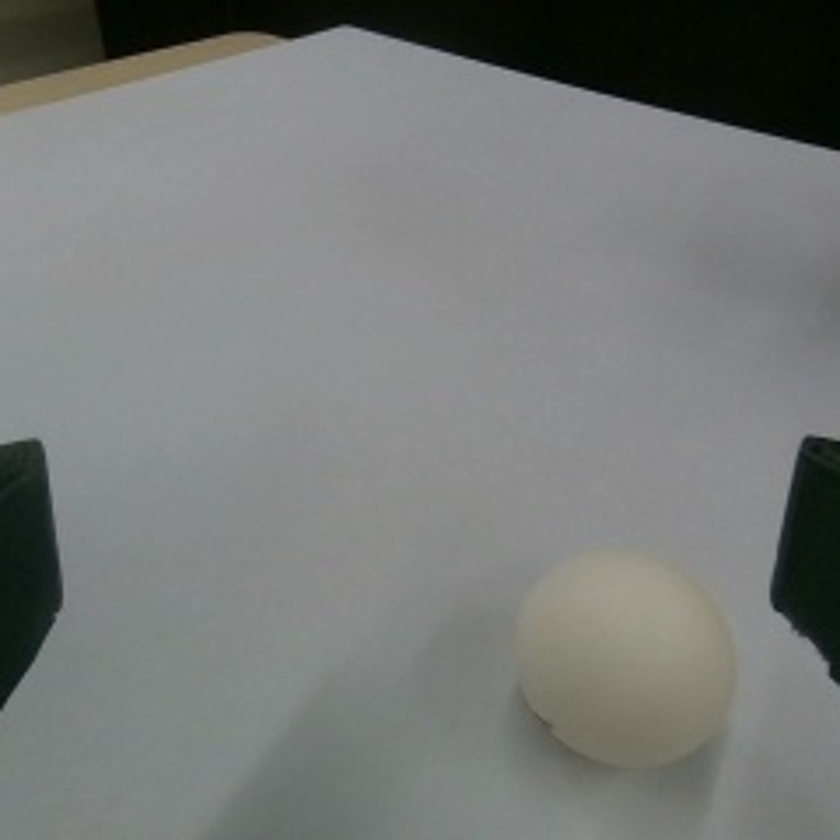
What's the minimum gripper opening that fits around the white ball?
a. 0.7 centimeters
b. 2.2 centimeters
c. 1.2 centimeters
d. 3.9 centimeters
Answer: d
